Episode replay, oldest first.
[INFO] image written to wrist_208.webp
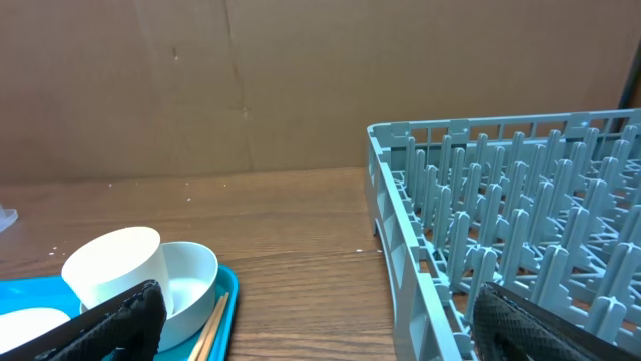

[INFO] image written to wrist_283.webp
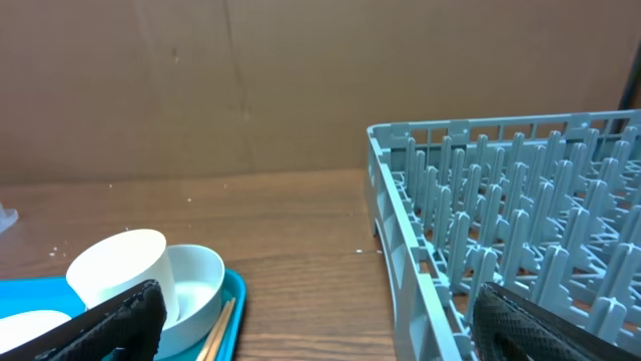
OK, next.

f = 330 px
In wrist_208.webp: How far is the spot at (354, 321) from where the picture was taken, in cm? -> It's 31.1 cm away.
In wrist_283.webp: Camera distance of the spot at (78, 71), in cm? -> Depth: 57.3 cm.
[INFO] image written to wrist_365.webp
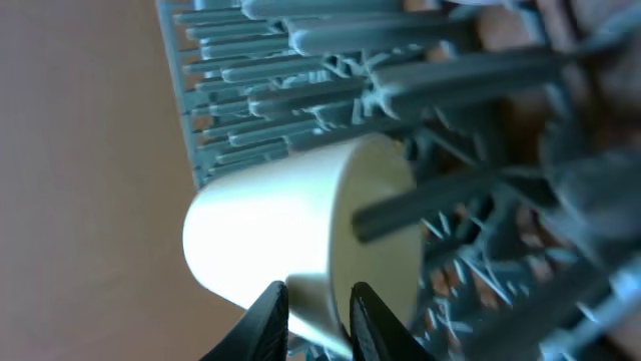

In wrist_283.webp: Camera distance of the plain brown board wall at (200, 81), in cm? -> Roughly 57.5 cm from the viewpoint.
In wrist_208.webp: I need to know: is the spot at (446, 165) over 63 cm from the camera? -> No.
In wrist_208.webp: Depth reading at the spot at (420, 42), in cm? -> 54.0 cm or so.
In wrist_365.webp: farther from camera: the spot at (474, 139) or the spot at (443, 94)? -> The spot at (474, 139), by depth.
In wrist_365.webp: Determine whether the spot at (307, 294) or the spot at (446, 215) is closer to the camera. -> The spot at (307, 294) is closer to the camera.
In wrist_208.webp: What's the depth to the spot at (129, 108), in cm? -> It's 60.1 cm away.
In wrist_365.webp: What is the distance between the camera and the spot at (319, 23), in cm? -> Approximately 12.3 cm.
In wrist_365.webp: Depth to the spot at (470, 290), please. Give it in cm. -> About 18.7 cm.
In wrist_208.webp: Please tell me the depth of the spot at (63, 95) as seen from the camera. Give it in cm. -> The spot at (63, 95) sits about 59.4 cm away.
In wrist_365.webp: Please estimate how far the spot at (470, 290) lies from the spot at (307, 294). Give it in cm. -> It comes to 13.2 cm.
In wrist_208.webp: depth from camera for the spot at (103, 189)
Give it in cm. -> Close to 63.4 cm.
